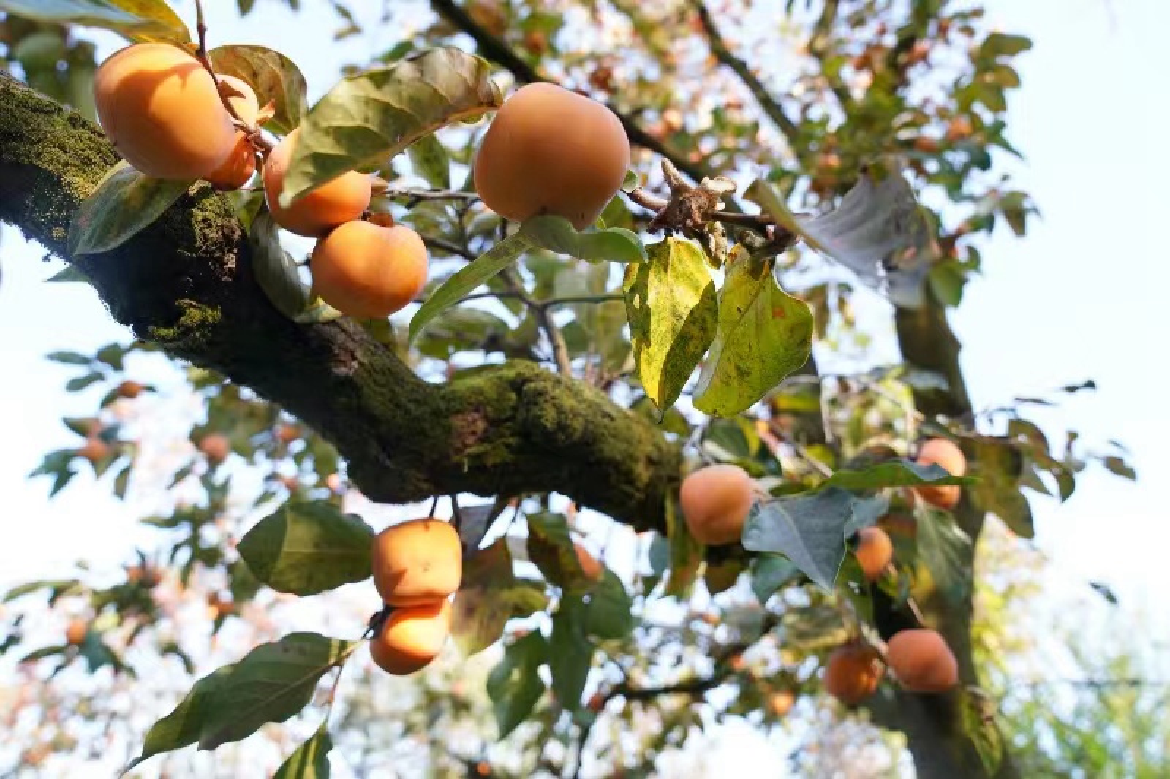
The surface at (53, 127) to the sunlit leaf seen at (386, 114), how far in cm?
Around 28.1 centimetres.

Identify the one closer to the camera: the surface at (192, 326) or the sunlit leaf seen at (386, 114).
The sunlit leaf seen at (386, 114).

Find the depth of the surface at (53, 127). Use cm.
Around 70.9 centimetres.

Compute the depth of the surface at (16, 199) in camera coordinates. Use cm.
Around 71.0 centimetres.

